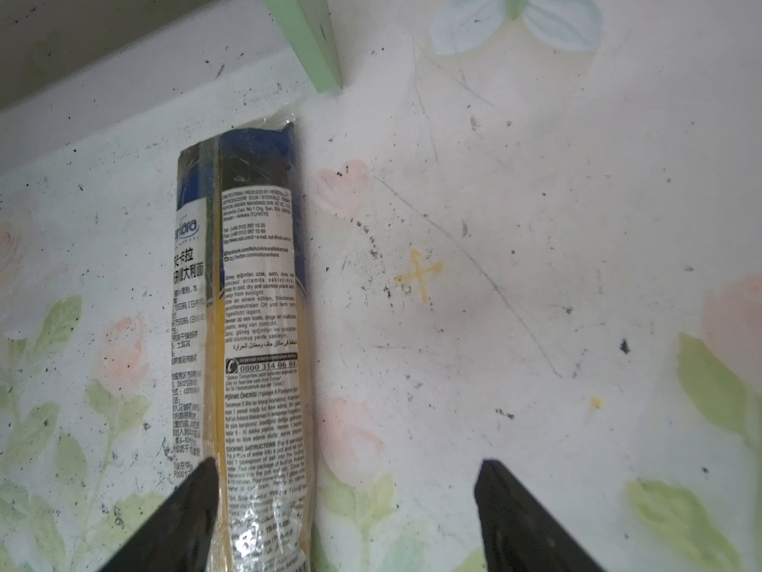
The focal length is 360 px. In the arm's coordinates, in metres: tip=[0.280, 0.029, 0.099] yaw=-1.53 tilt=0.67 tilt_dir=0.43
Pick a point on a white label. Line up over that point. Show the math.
White label: at (265, 441)
Spot straight below the gripper: (404, 408)
Gap right in the image ≈ -0.060 m
Gap up in the image ≈ -0.012 m
Image right, in the arm's axes = (cos(yaw), sin(yaw)) = (cos(-1.53), sin(-1.53)) = (0.041, -0.999)
Image up, in the arm's axes = (-sin(yaw), cos(yaw)) = (0.999, 0.041)
Move = gap right * image right + gap up * image up = -0.060 * (0.041, -0.999) + (-0.012) * (0.999, 0.041) = (-0.014, 0.059) m
New position = tip + move = (0.280, 0.029) + (-0.014, 0.059) = (0.266, 0.088) m
Length of the move = sqrt((-0.014)^2 + 0.059^2) = 0.061 m
Lined up to begin with (within 0.02 m)? 0.061 >= 0.02, so no
